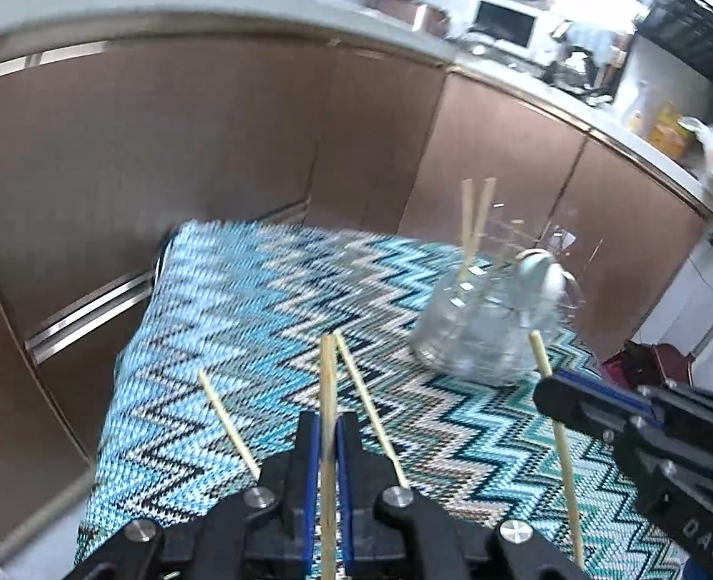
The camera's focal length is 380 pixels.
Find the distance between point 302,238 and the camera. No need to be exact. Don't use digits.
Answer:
twenty-one inches
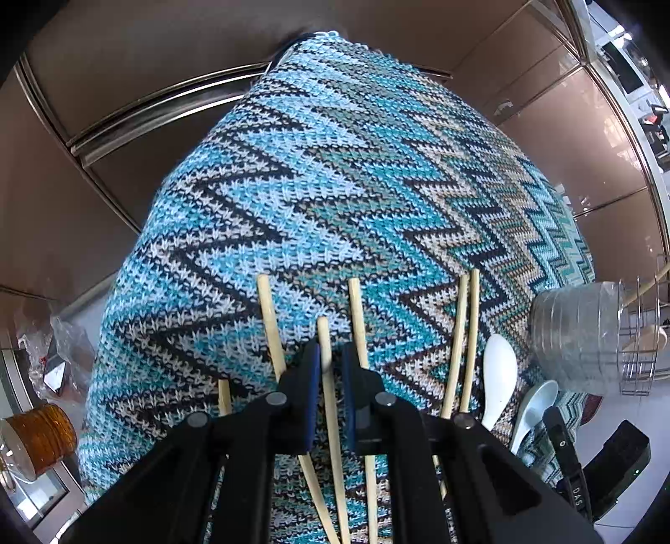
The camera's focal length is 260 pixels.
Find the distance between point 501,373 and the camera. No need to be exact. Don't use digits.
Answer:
six inches
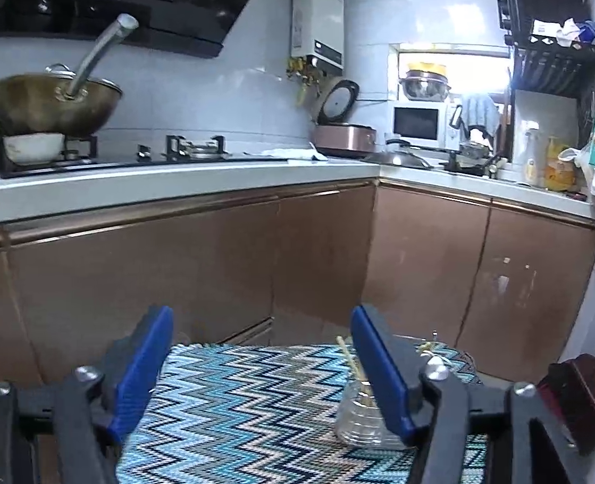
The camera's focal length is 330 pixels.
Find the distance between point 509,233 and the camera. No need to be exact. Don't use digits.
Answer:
thirty-eight inches
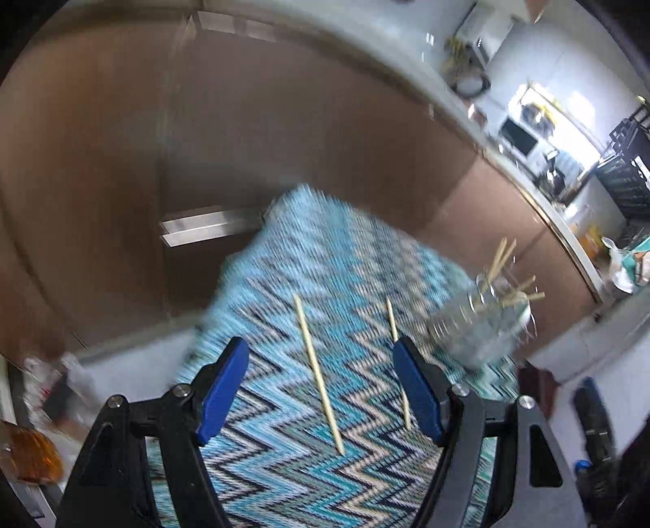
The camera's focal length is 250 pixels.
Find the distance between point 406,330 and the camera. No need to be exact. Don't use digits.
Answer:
fourteen inches
